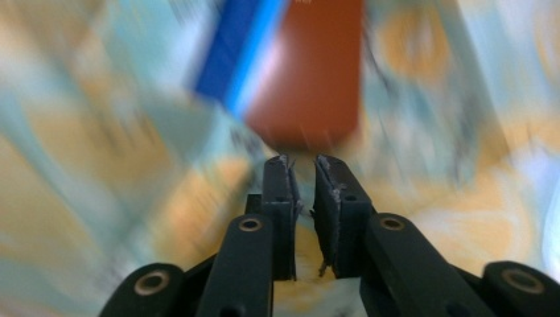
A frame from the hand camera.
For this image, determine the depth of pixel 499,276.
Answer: 0.053 m.
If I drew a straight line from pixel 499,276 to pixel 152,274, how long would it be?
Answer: 0.067 m.
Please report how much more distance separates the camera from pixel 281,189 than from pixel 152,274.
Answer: 0.022 m.
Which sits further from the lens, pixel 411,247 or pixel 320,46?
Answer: Pixel 320,46.
